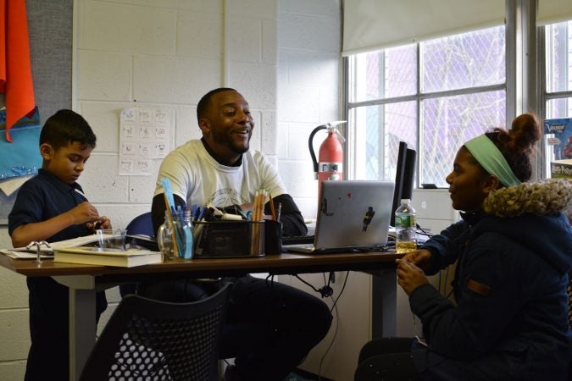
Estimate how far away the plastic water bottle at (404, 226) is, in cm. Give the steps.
Edge pixels: (404, 198), (405, 253)
Real size parallel to the image plane: about 19.6 cm
Apparent size = sqrt((405 - 404)^2 + (253 - 198)^2) = 55 px
Focal length: about 640 px
Distance from the camera = focal length * real size / apparent size = 640 * 19.6 / 55 = 228.1 cm
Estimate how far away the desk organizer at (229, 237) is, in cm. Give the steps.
Edge pixels: (194, 240), (264, 238)
Real size parallel to the image plane: about 20.4 cm
Apparent size = sqrt((264 - 194)^2 + (240 - 238)^2) = 70 px
Distance from the camera = focal length * real size / apparent size = 640 * 20.4 / 70 = 186.5 cm
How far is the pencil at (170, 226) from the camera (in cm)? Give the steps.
Edge pixels: (170, 193), (176, 258)
Real size parallel to the image plane: about 18.6 cm
Apparent size = sqrt((176 - 170)^2 + (258 - 193)^2) = 65 px
Distance from the camera = focal length * real size / apparent size = 640 * 18.6 / 65 = 183.1 cm
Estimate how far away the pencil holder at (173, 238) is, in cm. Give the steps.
Edge pixels: (179, 210), (179, 259)
Real size parallel to the image plane: about 13.9 cm
Apparent size = 259 - 210 = 49 px
Distance from the camera = focal length * real size / apparent size = 640 * 13.9 / 49 = 181.6 cm
